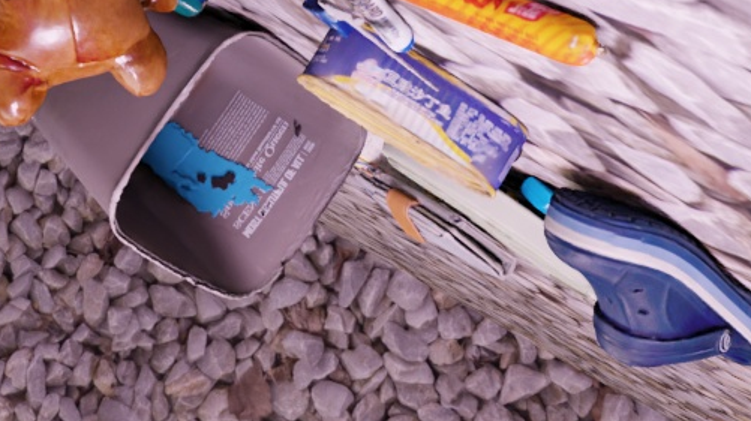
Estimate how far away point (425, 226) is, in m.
1.177
